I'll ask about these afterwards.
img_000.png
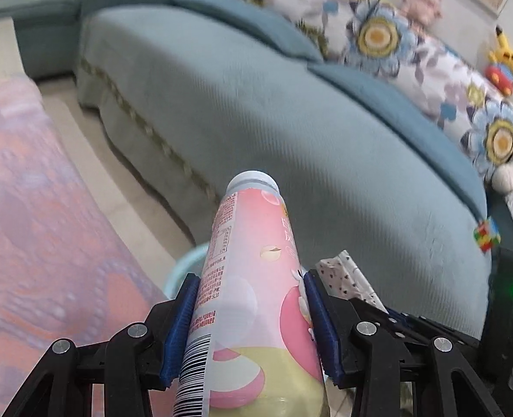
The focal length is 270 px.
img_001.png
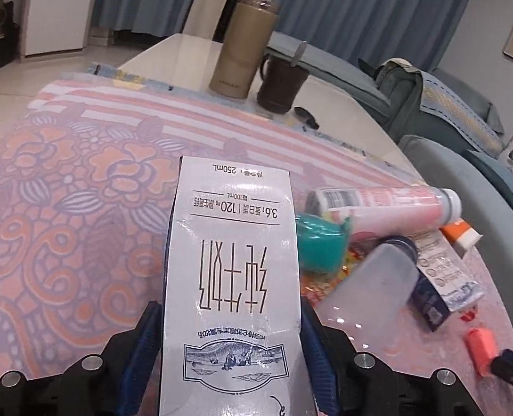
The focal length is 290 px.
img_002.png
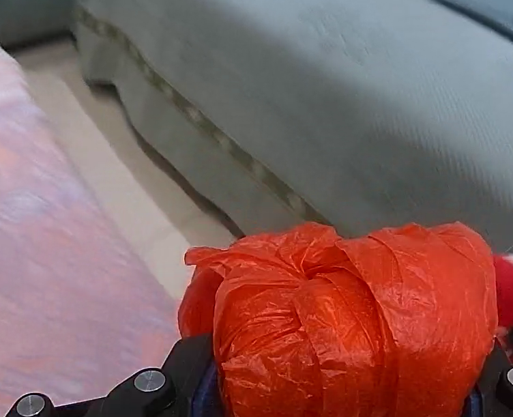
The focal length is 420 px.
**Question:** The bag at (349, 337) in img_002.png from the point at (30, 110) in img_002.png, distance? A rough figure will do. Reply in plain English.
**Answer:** Around 32 cm.

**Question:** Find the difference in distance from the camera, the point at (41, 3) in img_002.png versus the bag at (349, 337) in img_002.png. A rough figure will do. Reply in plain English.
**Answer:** About 97 cm further away.

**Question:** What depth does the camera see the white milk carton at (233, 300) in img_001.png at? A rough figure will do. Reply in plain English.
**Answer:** 11 cm.

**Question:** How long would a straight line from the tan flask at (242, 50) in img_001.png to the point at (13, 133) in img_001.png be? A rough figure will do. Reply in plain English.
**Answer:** Just about 35 cm.

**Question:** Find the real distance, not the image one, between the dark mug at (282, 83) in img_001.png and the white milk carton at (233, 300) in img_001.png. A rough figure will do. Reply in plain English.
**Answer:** Approximately 45 cm.

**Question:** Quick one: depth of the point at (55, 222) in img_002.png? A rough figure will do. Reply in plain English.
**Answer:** The depth is 23 cm.

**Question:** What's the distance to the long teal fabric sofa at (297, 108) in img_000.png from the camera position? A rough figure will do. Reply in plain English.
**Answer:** Roughly 48 cm from the viewpoint.

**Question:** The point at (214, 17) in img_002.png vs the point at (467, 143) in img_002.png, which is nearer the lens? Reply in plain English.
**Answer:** The point at (467, 143) in img_002.png, I think.

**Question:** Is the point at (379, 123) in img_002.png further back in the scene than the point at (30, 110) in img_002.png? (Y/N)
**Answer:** Y

